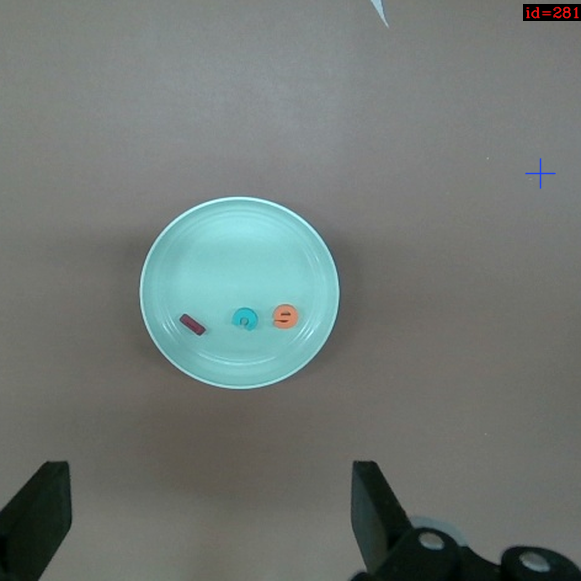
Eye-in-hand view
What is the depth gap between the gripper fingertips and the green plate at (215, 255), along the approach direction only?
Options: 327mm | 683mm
327mm
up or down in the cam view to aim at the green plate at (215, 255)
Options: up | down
up
